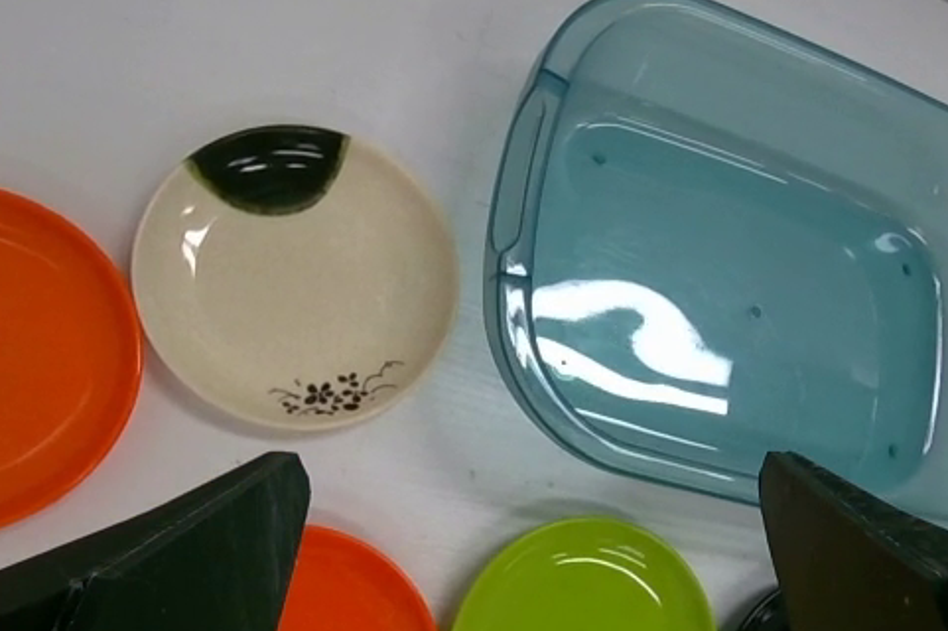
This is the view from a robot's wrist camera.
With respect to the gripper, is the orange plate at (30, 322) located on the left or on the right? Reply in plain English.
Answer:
I'm going with left.
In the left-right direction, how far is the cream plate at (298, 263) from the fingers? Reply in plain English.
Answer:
Around 12.3 cm left.
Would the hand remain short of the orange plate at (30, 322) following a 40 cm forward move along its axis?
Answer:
No.
